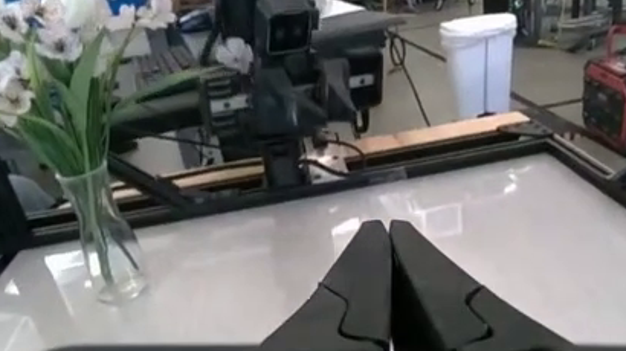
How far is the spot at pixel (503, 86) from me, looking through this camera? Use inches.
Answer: 116.5 inches.
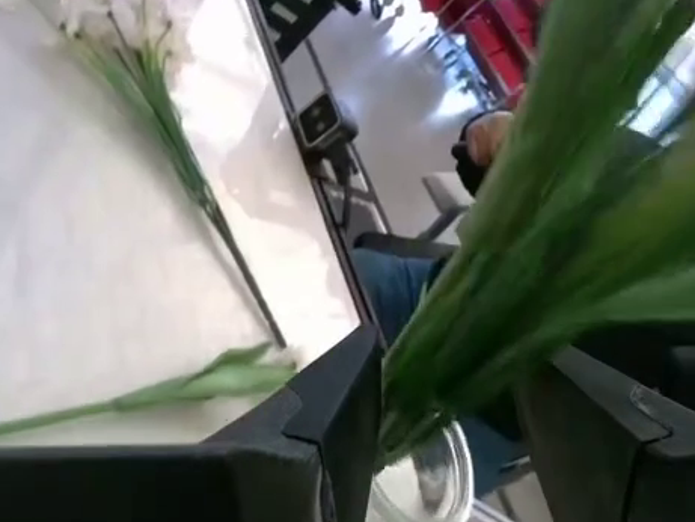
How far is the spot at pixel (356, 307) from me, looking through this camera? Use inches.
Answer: 15.7 inches.
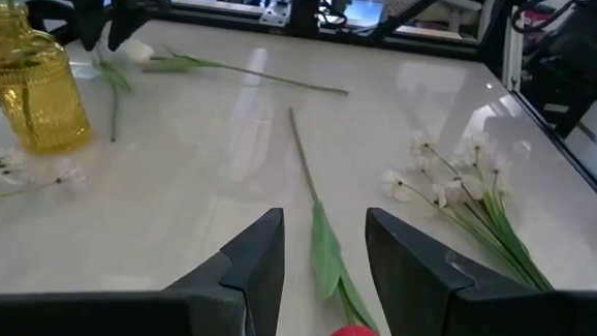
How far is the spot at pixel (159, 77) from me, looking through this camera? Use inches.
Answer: 18.3 inches.
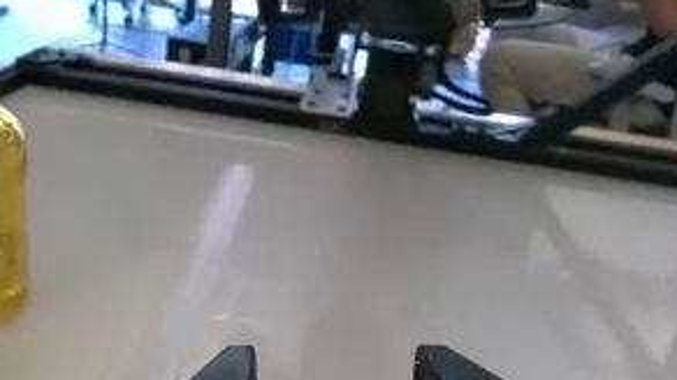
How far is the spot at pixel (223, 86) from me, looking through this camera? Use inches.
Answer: 31.2 inches.
